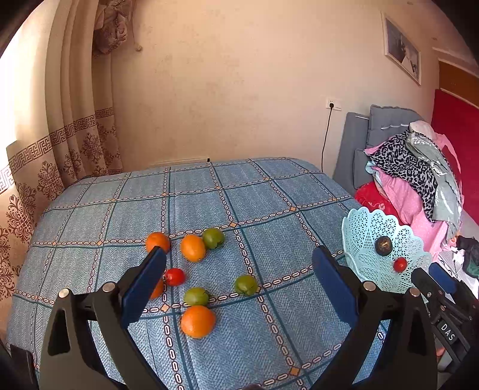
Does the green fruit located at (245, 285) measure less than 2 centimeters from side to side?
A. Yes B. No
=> B.
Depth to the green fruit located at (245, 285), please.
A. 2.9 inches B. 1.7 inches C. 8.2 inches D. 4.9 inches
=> C.
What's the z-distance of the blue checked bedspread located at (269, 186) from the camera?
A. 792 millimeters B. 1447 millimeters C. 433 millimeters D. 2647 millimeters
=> C.
